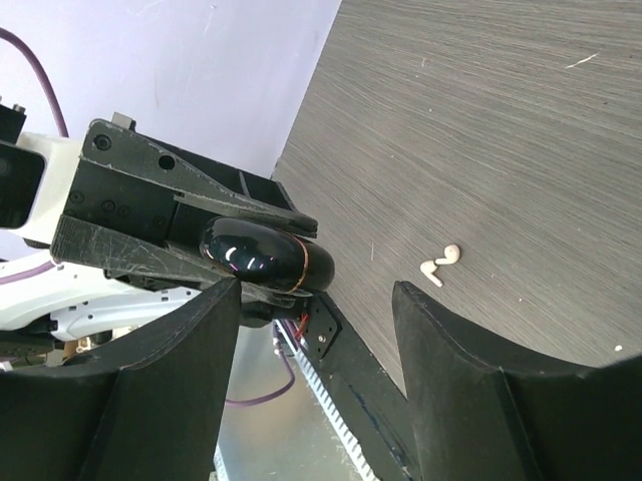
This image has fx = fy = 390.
Prompt: Measure the straight-line distance from the spot at pixel [321, 42] to the spot at pixel [108, 198].
A) 365mm
B) 578mm
C) 915mm
D) 1449mm
Response: B) 578mm

Prompt: So is the spot at pixel [108, 198] further from the camera than 320mm, would you say?
A) No
B) Yes
Response: A) No

Prompt: Who's closer to the camera, the spot at pixel [324, 423] or the spot at pixel [371, 440]?
A) the spot at pixel [324, 423]
B) the spot at pixel [371, 440]
Response: B) the spot at pixel [371, 440]

Prompt: Say which is more distant from the camera: the spot at pixel [354, 79] or the spot at pixel [538, 79].
A) the spot at pixel [538, 79]
B) the spot at pixel [354, 79]
Response: B) the spot at pixel [354, 79]

Prompt: Nearer to camera: the spot at pixel [411, 255], or the spot at pixel [321, 42]?
A) the spot at pixel [321, 42]
B) the spot at pixel [411, 255]
Response: B) the spot at pixel [411, 255]

